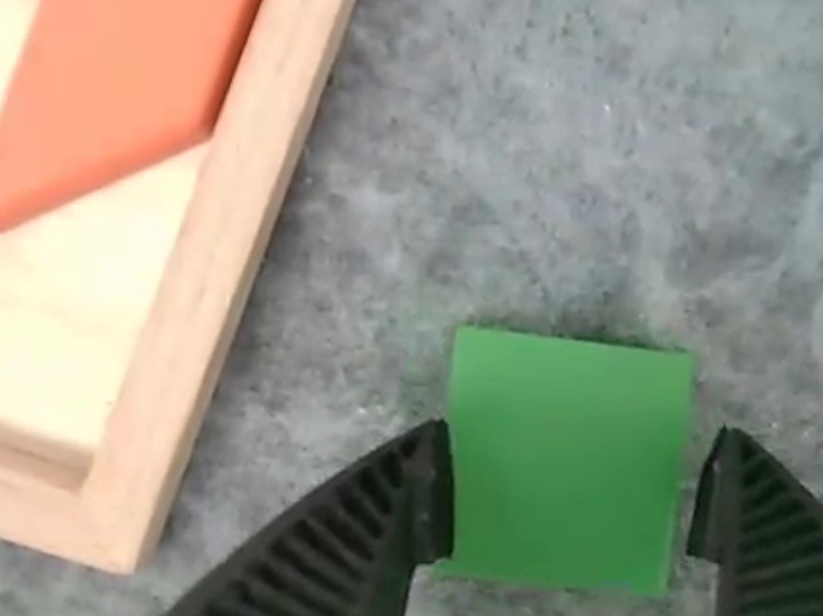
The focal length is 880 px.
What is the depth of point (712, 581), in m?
0.14
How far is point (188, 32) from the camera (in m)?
0.13
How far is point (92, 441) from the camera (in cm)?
13.4
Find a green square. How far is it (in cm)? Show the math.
Position in the image: (564, 459)
Edges: (540, 585), (571, 340)
Size in pixels = sqrt((571 - 540)^2 + (585 - 340)^2) = 247 px
Actual size: about 3.7 cm
Distance from the camera = focal length * actual size / size in pixels = 880 * 3.7 / 247 = 13.2 cm
